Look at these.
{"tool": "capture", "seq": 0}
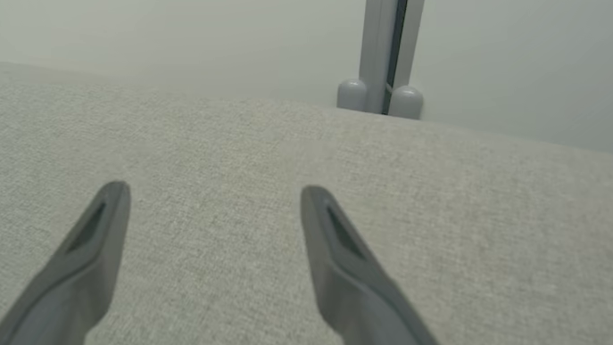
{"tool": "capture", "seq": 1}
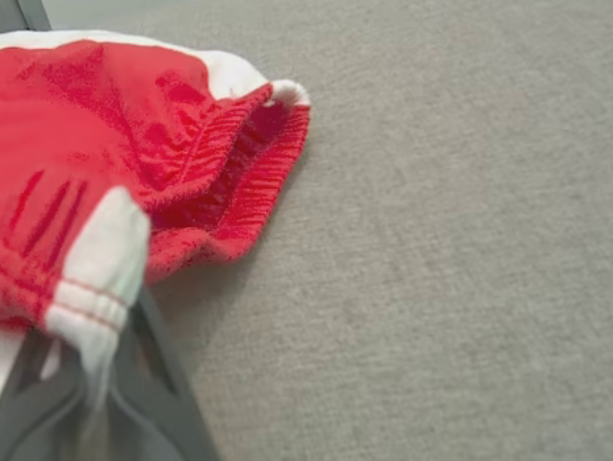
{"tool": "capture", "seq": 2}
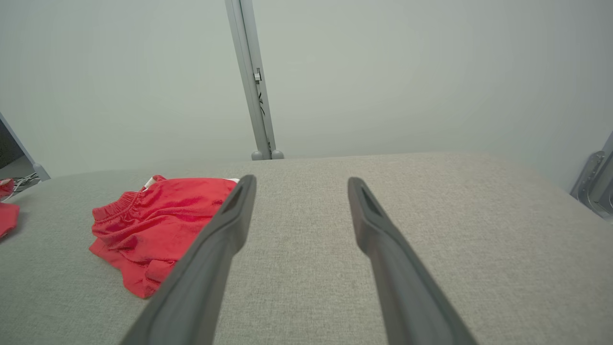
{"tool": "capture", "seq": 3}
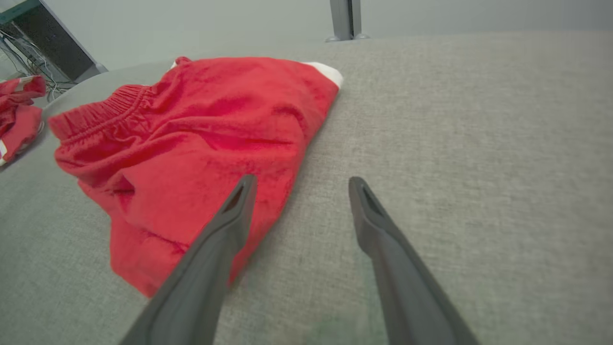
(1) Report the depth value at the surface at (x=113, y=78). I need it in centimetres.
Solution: Looks like 38.1 cm.
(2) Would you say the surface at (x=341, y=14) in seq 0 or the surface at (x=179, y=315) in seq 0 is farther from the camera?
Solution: I think the surface at (x=341, y=14) in seq 0.
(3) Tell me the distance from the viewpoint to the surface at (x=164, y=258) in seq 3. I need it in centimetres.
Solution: I'd say 9.9 cm.
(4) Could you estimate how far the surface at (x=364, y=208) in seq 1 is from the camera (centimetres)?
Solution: Close to 22.4 cm.
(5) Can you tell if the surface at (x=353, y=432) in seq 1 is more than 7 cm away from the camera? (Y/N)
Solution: Y
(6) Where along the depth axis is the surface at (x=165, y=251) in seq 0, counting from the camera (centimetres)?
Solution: Roughly 19.3 cm from the viewpoint.
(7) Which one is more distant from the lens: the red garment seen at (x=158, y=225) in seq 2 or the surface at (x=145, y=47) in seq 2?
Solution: My answer is the surface at (x=145, y=47) in seq 2.
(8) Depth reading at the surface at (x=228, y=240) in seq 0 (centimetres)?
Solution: About 20.0 cm from the camera.
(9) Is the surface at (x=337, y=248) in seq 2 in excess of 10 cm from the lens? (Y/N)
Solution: Y
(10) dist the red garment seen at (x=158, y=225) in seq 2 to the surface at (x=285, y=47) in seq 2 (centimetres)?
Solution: About 52.8 cm.
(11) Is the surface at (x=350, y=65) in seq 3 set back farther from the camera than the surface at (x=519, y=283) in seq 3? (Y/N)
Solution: Y
